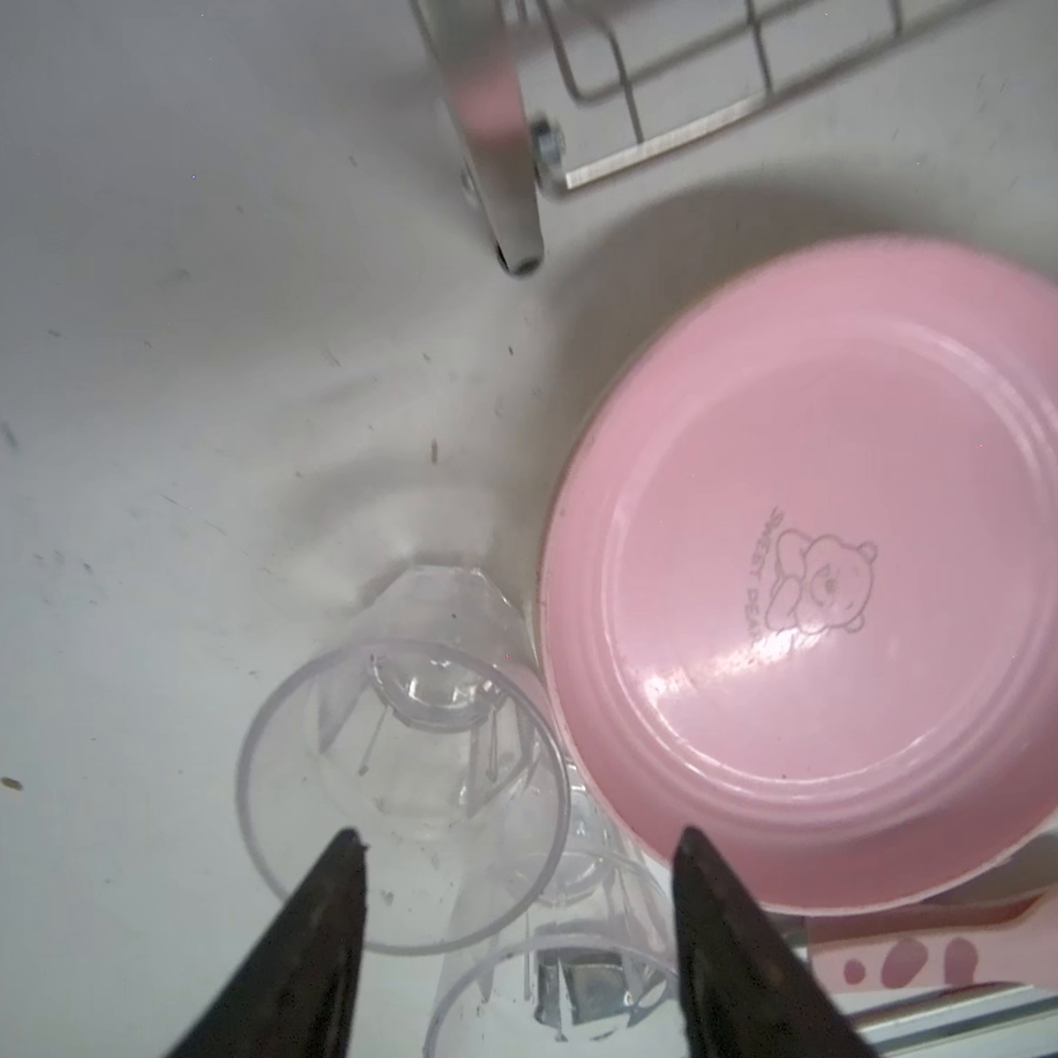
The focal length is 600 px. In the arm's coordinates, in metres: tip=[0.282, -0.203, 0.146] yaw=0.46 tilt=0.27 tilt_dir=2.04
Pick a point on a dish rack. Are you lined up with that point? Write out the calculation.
Dish rack: at (620, 60)
Going straight down, the gripper lands at: (509, 582)
Offset right in the picture: about 0.037 m
Offset up in the picture: about 0.167 m
Picture right, in the arm's axes = (cos(yaw), sin(yaw)) = (cos(0.46), sin(0.46)) = (0.896, 0.444)
Picture up, in the arm's axes = (-sin(yaw), cos(yaw)) = (-0.444, 0.896)
Move = offset right * picture right + offset up * picture up = 0.037 * (0.896, 0.444) + 0.167 * (-0.444, 0.896) = (-0.041, 0.166) m
Goal = tip + move = (0.282, -0.203) + (-0.041, 0.166) = (0.241, -0.037) m
Length of the move = sqrt((-0.041)^2 + 0.166^2) = 0.171 m
Lined up (within 0.02 m)? 0.171 >= 0.02, so no
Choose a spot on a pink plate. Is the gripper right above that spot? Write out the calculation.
Pink plate: at (861, 560)
Going straight down, the gripper lands at: (509, 582)
Offset right in the picture: about 0.120 m
Offset up in the picture: about 0.014 m
Picture right, in the arm's axes = (cos(yaw), sin(yaw)) = (cos(0.46), sin(0.46)) = (0.896, 0.444)
Picture up, in the arm's axes = (-sin(yaw), cos(yaw)) = (-0.444, 0.896)
Move = offset right * picture right + offset up * picture up = 0.120 * (0.896, 0.444) + 0.014 * (-0.444, 0.896) = (0.101, 0.066) m
Goal = tip + move = (0.282, -0.203) + (0.101, 0.066) = (0.383, -0.137) m
Length of the move = sqrt(0.101^2 + 0.066^2) = 0.121 m
Lined up (within 0.02 m)? 0.121 >= 0.02, so no
